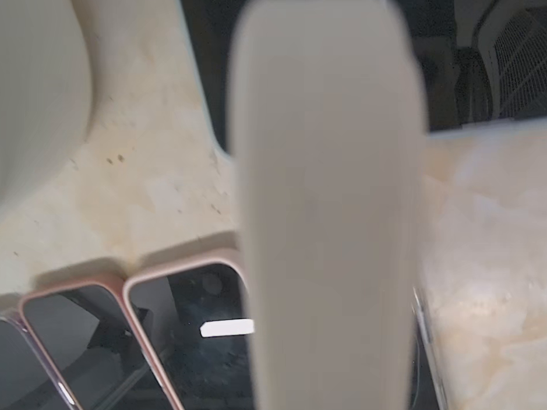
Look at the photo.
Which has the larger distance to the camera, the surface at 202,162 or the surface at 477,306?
the surface at 202,162

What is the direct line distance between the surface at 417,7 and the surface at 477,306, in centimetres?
12 cm

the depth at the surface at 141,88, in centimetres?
19 cm

